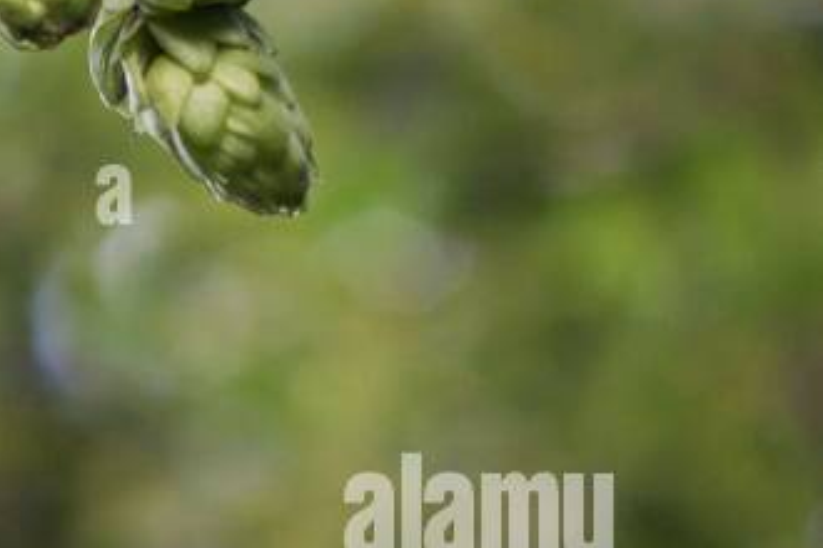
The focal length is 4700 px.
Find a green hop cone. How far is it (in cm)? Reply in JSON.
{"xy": [210, 105], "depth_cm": 62.6}
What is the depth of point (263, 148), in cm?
62.6
